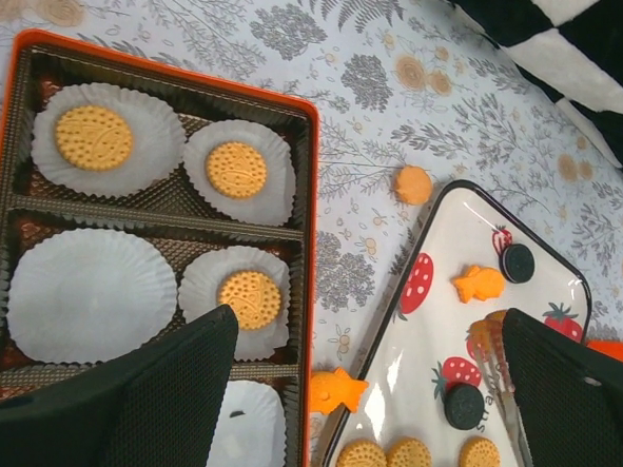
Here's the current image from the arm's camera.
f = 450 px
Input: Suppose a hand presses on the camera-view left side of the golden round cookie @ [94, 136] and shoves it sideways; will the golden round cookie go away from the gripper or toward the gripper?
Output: toward the gripper
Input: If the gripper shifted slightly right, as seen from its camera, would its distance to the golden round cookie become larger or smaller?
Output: larger
